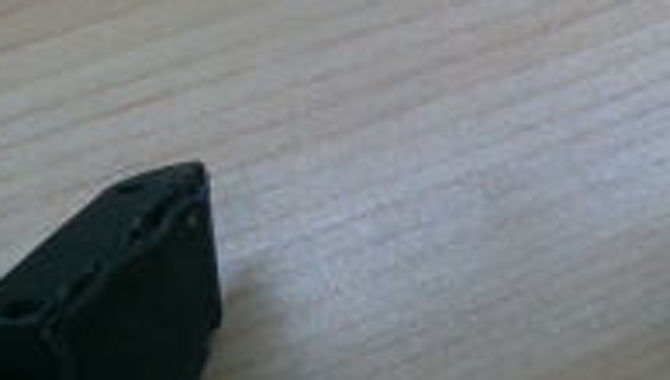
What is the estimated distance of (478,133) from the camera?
114 mm

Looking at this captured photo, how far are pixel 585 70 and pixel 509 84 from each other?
13 mm

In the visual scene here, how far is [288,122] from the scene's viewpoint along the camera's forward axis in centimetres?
11.9

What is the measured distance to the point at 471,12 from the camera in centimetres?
12.4

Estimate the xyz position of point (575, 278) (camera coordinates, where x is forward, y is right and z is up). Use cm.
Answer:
(10.3, 3.4, -1.2)

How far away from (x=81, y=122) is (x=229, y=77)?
2.4cm

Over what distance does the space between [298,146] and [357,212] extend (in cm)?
1.5

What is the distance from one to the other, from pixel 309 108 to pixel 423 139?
19 millimetres

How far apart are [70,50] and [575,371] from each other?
9.5 cm

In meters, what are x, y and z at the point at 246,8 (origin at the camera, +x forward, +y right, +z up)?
(0.130, -0.015, 0.031)

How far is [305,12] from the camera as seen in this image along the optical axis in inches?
5.05

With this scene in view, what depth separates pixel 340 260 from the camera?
109 millimetres

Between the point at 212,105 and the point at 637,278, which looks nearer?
the point at 637,278

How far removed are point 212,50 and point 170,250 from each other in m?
0.056

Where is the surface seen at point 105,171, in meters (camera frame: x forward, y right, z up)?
(0.119, -0.035, 0.003)

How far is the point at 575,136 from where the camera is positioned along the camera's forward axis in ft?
0.368

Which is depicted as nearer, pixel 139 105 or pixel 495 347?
pixel 495 347

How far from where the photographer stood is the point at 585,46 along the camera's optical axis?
11.9 cm

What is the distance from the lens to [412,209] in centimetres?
11.0

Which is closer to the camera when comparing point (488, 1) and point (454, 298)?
point (454, 298)

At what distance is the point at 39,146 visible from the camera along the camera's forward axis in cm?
12.2
